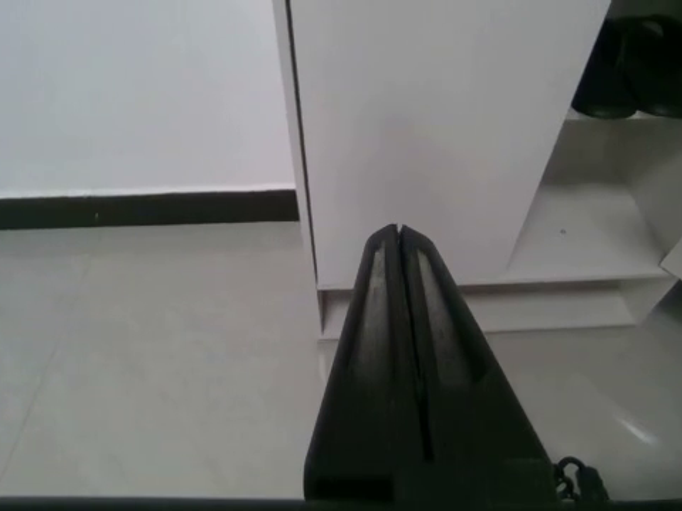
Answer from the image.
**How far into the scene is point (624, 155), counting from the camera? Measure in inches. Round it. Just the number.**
23

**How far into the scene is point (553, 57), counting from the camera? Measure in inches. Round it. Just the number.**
12

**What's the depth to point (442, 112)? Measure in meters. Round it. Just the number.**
0.34

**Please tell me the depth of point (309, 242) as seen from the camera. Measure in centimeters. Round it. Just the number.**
44

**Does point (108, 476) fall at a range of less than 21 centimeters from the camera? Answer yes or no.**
No.

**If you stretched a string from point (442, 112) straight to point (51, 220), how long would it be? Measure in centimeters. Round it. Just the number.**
59

